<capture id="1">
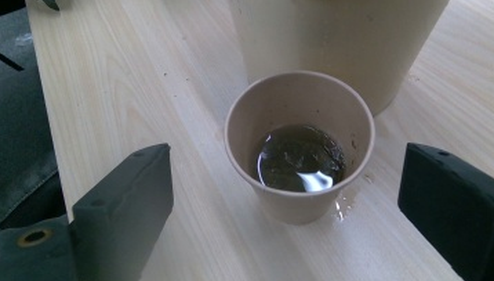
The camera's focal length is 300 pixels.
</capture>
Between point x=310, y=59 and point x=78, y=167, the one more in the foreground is point x=310, y=59.
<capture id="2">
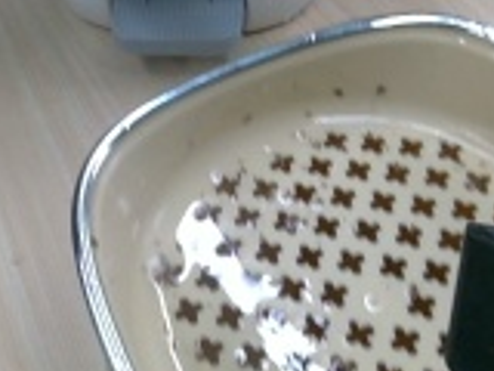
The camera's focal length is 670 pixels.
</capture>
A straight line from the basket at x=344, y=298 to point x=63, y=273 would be 16 cm long.
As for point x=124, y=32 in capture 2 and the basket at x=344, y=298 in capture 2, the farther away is point x=124, y=32 in capture 2.
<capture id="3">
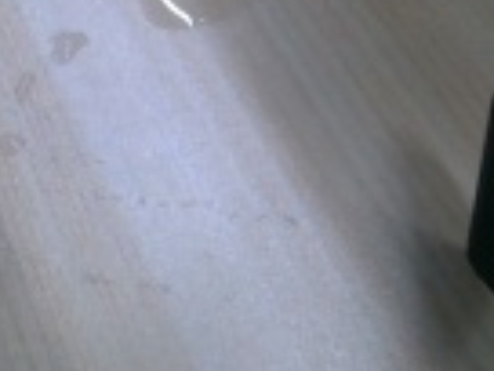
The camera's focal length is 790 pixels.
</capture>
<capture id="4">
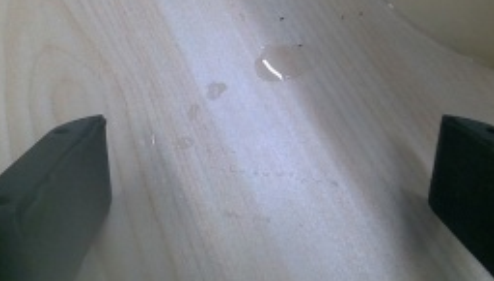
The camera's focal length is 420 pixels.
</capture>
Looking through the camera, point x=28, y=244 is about 6 cm away.
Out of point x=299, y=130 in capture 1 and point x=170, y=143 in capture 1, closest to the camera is point x=299, y=130 in capture 1.
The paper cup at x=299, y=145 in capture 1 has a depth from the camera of 20 cm.
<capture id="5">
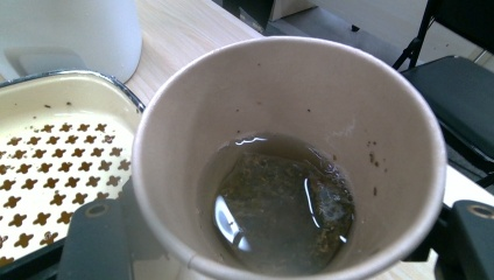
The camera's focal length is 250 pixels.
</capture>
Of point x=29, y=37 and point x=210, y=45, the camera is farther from point x=210, y=45.
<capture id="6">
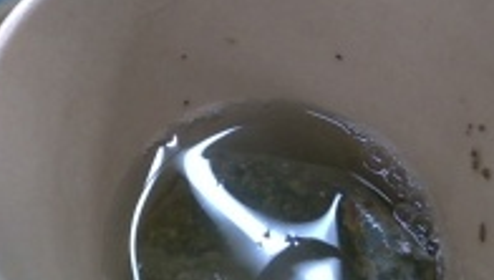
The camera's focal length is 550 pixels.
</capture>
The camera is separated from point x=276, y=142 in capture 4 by 11 cm.
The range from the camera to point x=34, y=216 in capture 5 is 13 cm.
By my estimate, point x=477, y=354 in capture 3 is 11 cm from the camera.
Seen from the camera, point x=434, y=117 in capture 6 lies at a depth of 11 cm.
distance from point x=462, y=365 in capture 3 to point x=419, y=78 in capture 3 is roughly 4 cm
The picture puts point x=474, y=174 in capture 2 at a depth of 21 cm.
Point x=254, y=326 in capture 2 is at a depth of 18 cm.
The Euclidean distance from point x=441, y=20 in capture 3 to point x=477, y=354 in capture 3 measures 5 cm.
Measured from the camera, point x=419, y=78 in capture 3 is 12 cm away.
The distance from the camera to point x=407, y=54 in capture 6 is 11 cm.
